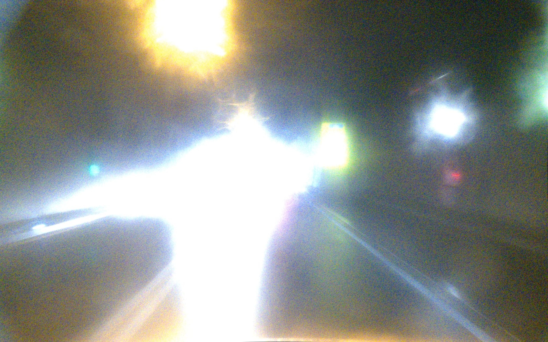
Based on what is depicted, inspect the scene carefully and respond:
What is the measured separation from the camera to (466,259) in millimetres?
7833

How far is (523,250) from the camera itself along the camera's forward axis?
841 centimetres

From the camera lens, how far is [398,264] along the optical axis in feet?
24.9

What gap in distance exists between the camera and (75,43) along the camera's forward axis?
1242cm

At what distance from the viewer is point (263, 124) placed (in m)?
33.4

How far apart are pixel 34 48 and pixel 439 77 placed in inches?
444

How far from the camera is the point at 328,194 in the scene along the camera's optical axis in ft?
109

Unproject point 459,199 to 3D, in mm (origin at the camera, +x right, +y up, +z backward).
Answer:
(5889, -959, -14967)

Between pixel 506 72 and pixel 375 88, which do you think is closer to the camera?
pixel 506 72

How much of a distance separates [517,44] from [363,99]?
869 inches

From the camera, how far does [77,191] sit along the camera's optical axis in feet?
51.3

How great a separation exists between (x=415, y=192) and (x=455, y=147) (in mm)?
5934

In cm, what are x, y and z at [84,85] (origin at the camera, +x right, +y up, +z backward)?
(-648, 264, -1540)

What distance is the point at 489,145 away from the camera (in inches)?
513

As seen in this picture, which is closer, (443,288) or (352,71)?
(443,288)

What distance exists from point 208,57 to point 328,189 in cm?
1953

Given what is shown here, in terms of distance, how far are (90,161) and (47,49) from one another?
541 centimetres

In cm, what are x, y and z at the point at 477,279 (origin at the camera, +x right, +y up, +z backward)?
(281, -151, -653)

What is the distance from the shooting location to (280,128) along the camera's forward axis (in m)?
33.2

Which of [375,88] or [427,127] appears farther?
[375,88]

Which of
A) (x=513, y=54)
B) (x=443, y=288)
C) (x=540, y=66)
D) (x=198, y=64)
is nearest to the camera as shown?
(x=443, y=288)

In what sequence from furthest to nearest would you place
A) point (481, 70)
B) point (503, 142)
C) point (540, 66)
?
point (481, 70) > point (503, 142) > point (540, 66)

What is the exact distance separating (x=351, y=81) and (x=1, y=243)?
27174 mm
